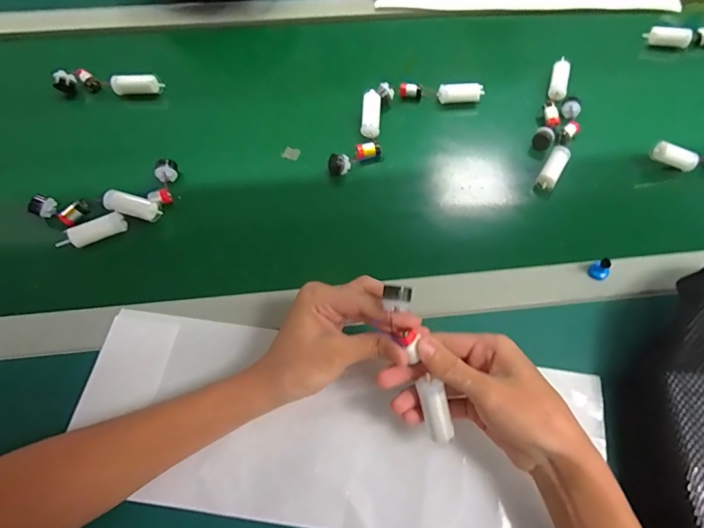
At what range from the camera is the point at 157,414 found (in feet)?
1.081

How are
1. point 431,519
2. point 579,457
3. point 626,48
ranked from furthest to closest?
point 626,48, point 431,519, point 579,457

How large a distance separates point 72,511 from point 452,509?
0.278m

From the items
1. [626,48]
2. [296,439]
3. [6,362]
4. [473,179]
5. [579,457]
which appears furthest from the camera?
[626,48]

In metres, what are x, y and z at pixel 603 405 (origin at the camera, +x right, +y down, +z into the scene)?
(0.226, 0.126, 0.352)

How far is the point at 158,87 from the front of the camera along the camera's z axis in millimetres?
557

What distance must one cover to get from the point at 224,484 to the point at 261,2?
0.627 meters

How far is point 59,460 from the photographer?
1.033 ft

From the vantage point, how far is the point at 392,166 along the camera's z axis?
1.625 feet

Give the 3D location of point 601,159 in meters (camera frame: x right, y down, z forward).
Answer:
(0.310, -0.130, 0.490)

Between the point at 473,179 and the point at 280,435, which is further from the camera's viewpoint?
the point at 473,179

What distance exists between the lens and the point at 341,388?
0.374 m

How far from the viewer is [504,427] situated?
276 mm

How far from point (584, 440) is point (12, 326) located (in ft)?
1.647

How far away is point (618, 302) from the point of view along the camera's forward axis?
394mm

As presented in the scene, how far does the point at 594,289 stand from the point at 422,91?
1.044ft

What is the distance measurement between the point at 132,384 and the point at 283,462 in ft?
0.505

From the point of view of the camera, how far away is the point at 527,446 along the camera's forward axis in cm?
27.5

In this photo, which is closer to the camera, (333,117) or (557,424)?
(557,424)

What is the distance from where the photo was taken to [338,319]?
34.8 centimetres

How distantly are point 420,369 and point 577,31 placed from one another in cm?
54.0

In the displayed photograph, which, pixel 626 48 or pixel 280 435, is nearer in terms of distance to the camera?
pixel 280 435

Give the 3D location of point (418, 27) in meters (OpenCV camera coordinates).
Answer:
(0.097, -0.337, 0.589)
